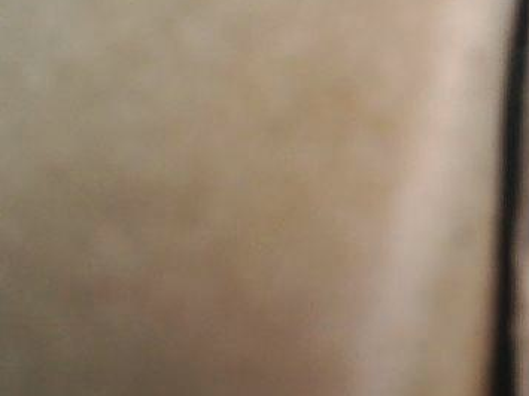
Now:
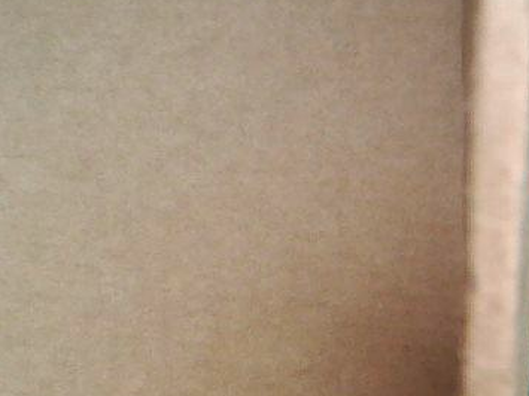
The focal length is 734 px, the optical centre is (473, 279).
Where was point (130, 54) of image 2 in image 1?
out of view
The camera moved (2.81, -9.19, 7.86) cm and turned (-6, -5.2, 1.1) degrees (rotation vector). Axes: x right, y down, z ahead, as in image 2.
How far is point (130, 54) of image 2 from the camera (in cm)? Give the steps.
In image 1: out of view, so can't triangulate
Estimated depth ≈ 17.1 cm
